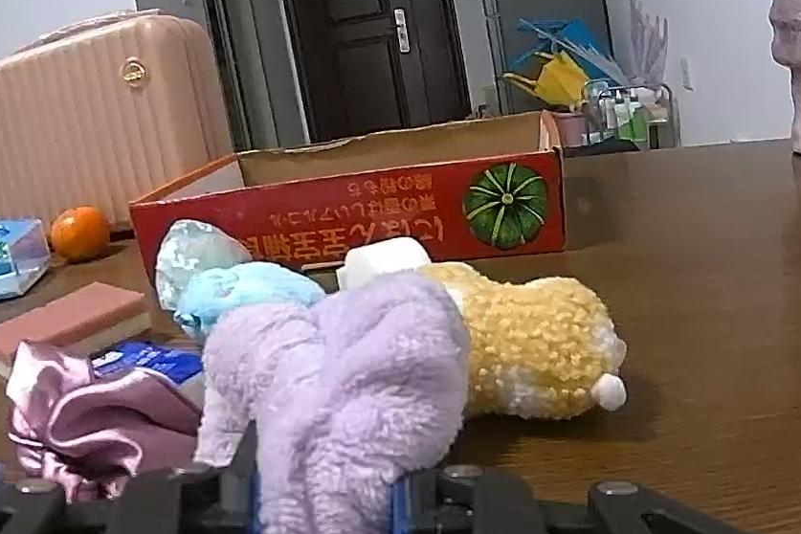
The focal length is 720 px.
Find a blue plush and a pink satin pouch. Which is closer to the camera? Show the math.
Blue plush: pixel (215, 286), depth ≈ 40.8 cm
Pink satin pouch: pixel (87, 433), depth ≈ 24.5 cm
Comparison: 24.5 < 40.8
Answer: pink satin pouch
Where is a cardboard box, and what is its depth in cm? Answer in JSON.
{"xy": [476, 187], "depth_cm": 47.2}
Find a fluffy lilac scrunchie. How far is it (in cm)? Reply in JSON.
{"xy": [353, 385], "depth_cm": 12.2}
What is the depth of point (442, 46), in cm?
479.8
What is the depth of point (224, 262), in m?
0.467
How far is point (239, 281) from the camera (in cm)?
41.4
